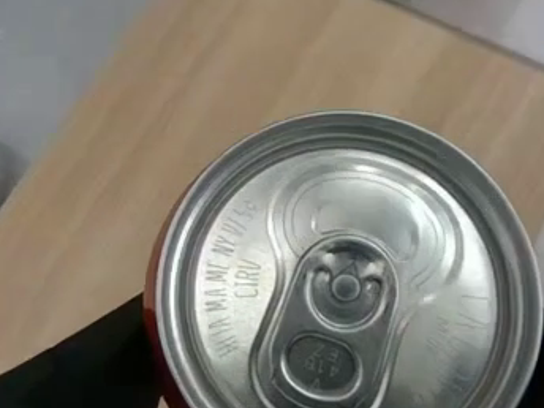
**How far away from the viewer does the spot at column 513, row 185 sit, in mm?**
197 millimetres

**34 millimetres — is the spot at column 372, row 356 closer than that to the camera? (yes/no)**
no

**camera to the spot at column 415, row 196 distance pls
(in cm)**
8.3 centimetres

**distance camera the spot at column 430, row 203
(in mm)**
83 millimetres

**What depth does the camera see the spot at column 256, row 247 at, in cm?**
8.1 centimetres

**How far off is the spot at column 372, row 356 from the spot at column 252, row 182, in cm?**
3.3 centimetres

